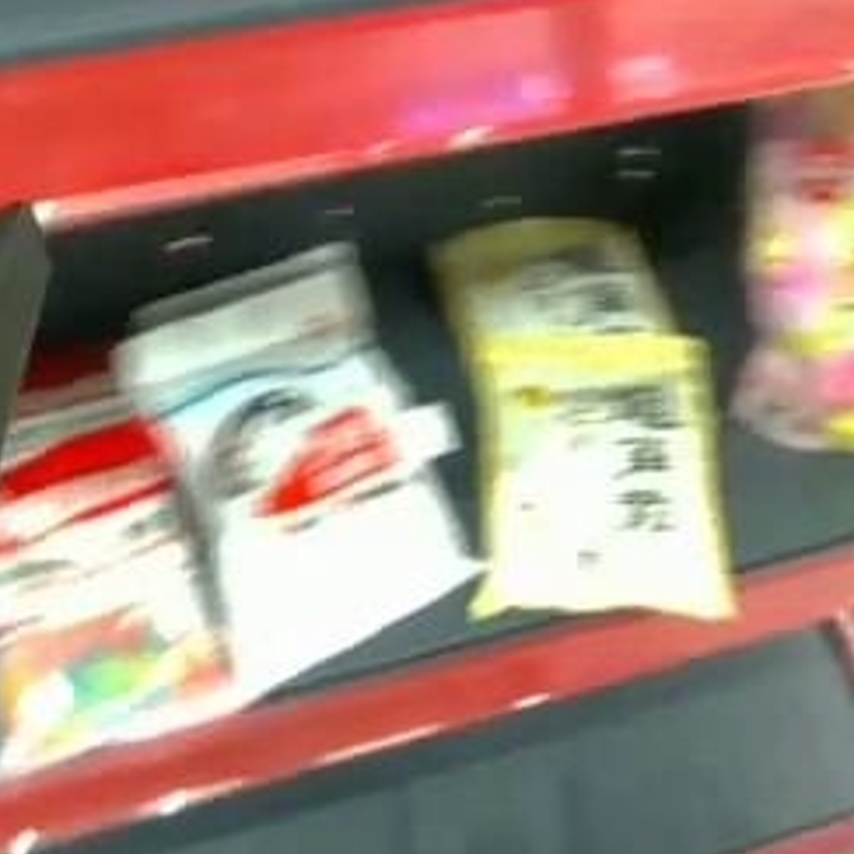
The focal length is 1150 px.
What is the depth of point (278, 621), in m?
0.609
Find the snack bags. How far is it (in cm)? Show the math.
Position in the image: (586, 421)
Opposite edges: (483, 473), (714, 476)
Size in pixels = √((714 − 483)² + (476 − 473)²) = 231 px
True size ≈ 13.3 cm
Distance from the camera = focal length × true size / size in pixels = 1150 × 13.3 / 231 = 66.2 cm
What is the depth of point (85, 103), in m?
0.291
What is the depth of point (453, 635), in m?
0.619
